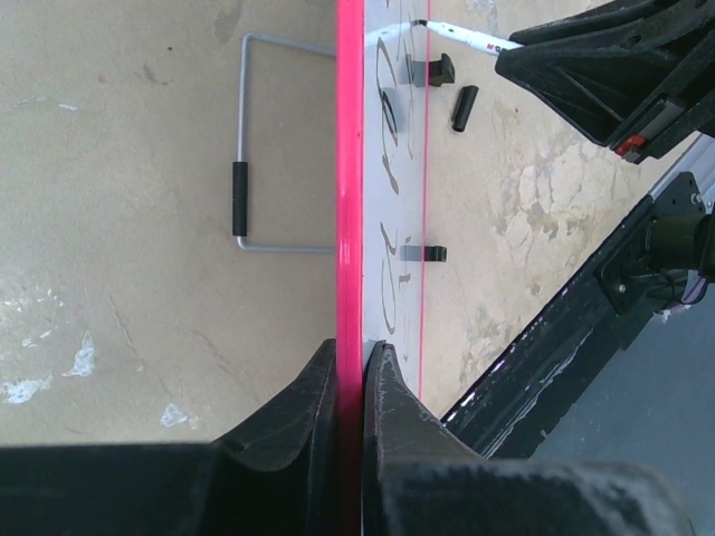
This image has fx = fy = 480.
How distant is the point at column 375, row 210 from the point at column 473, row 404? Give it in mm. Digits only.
386
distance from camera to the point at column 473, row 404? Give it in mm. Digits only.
462
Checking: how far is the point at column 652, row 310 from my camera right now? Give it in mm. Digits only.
568
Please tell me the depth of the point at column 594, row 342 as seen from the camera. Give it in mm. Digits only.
527
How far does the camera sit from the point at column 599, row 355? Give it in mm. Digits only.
532
